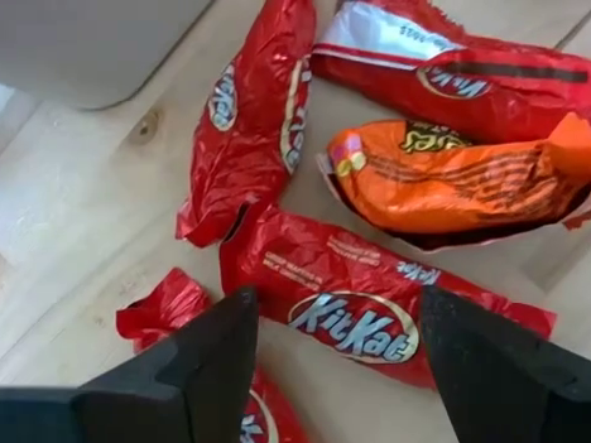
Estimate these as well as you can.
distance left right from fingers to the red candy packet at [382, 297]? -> Right: 11 mm
